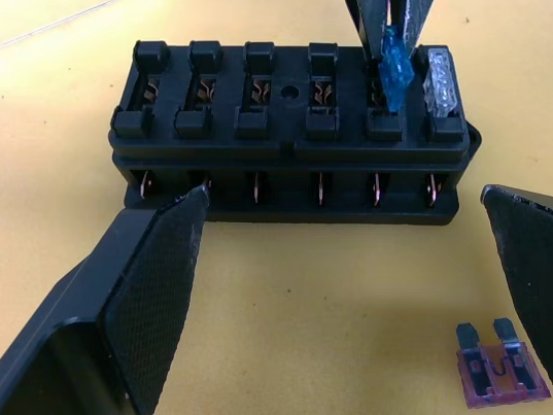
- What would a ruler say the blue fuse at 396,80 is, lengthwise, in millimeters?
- Approx. 20 millimeters.
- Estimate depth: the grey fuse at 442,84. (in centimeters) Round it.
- Approx. 10 centimeters.
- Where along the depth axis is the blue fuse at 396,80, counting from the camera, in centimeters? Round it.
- Approx. 9 centimeters.
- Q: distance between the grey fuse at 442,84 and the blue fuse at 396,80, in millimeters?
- Approx. 14 millimeters.
